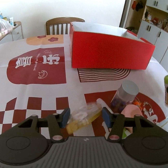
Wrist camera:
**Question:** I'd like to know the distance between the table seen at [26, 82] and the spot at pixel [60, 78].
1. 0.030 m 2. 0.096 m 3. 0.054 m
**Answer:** 2.

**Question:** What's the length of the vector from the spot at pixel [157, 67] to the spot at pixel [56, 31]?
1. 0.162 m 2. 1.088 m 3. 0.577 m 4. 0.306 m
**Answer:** 2.

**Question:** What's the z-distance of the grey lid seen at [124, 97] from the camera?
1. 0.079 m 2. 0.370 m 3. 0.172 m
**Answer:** 3.

